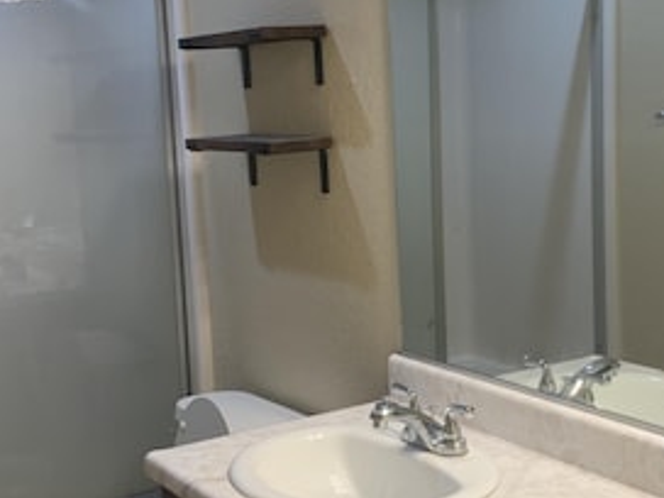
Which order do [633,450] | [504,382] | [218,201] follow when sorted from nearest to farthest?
[633,450], [504,382], [218,201]

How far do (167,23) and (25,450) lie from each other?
4.17ft

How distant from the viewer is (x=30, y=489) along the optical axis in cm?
315

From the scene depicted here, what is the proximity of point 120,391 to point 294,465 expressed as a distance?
1.33 metres

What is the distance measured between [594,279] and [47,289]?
1768 millimetres

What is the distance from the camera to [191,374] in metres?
3.29

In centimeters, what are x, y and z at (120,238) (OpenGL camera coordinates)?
(-61, 3, -320)

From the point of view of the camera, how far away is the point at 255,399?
2.80 m

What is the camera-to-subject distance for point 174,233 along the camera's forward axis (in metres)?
3.24

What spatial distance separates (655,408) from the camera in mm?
1772

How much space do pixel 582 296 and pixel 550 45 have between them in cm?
44

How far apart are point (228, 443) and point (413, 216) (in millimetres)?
591

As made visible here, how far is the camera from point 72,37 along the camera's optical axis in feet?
10.1

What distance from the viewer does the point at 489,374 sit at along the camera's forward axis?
6.97ft

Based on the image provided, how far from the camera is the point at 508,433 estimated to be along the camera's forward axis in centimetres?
203

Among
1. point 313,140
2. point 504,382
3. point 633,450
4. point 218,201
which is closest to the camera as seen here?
point 633,450

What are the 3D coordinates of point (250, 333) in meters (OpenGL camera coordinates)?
(-0.22, -0.22, -2.97)

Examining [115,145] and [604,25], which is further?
[115,145]

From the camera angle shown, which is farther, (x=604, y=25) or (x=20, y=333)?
(x=20, y=333)

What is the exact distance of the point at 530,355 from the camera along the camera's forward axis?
2.04 metres

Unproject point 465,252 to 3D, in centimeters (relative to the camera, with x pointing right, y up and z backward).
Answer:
(26, -1, -219)

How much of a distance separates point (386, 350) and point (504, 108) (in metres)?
0.62

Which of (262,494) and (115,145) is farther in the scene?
(115,145)
